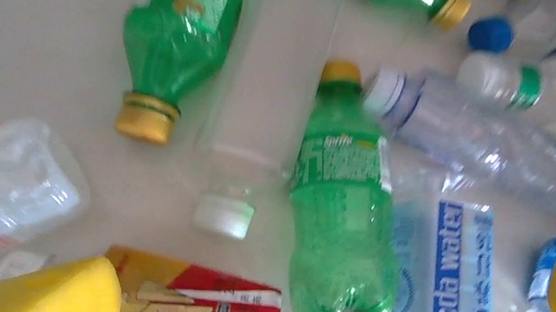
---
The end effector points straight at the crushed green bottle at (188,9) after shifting 7.8cm left and 2.4cm up.
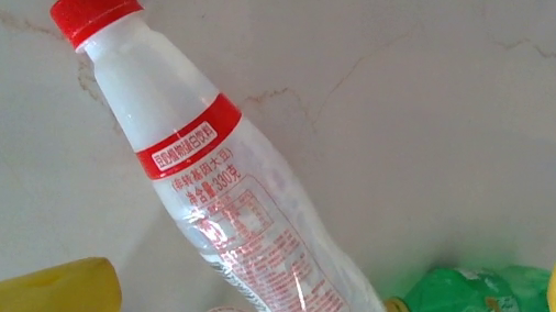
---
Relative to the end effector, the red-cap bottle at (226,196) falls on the left.
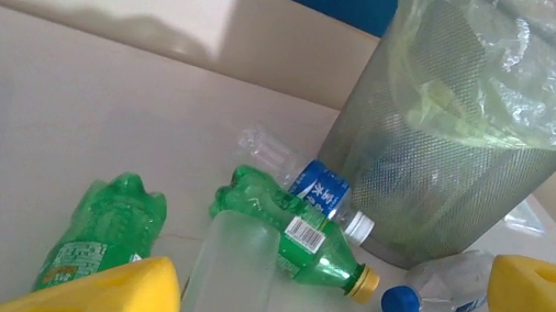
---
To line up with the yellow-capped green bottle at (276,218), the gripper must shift left.
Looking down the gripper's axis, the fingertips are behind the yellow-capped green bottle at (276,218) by 21.9cm.
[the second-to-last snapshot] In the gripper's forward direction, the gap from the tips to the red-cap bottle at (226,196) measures 6.9cm.
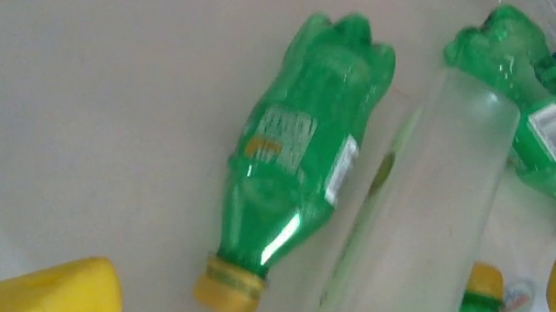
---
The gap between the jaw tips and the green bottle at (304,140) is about 10.6cm.
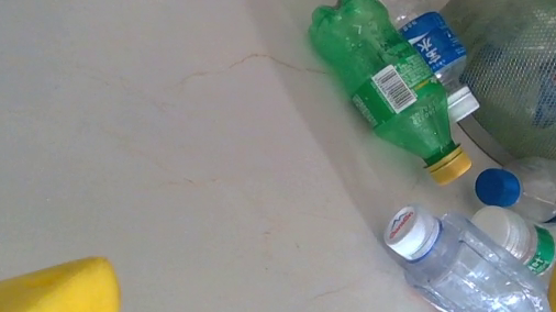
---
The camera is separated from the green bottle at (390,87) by 29.7cm.
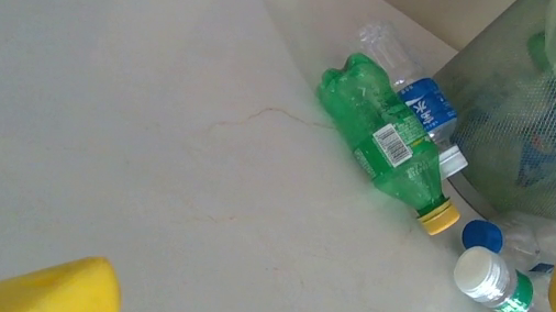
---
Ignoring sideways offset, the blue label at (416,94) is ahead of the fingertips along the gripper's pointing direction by 29.3cm.
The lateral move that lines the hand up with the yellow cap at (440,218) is 8.7cm right.
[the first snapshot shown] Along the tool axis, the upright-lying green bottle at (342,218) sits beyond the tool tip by 12.0cm.
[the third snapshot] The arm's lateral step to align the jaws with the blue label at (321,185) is 0.8cm left.
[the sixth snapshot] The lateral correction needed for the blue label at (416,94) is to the right.
